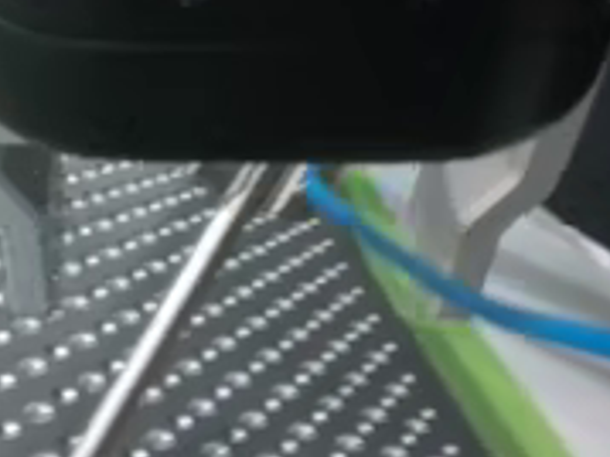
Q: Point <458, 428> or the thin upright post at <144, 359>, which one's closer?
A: The thin upright post at <144, 359>.
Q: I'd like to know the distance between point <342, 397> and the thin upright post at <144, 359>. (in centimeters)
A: ~16.6 cm.
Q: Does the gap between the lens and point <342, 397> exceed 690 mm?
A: Nope.
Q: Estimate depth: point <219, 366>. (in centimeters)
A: ~35.9 cm.
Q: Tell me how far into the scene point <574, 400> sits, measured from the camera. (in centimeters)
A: ~50.5 cm.
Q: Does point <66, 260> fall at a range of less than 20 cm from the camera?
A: Nope.
